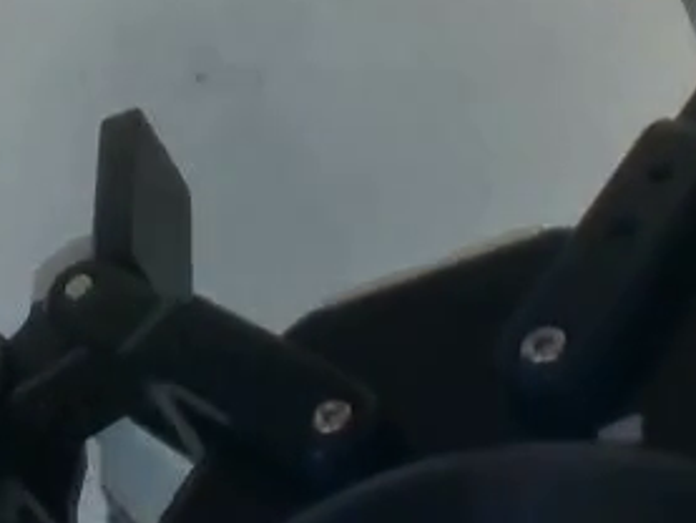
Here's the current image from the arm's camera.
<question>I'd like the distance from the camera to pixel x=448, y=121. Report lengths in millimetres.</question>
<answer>419mm</answer>
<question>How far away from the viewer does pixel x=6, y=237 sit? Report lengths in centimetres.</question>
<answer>43.7cm</answer>
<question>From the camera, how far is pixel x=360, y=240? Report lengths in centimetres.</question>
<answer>44.8cm</answer>
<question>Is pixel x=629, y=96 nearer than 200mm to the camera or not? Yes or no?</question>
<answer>No</answer>
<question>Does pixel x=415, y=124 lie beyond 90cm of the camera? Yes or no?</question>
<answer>No</answer>
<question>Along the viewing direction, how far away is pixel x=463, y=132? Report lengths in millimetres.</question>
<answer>422mm</answer>
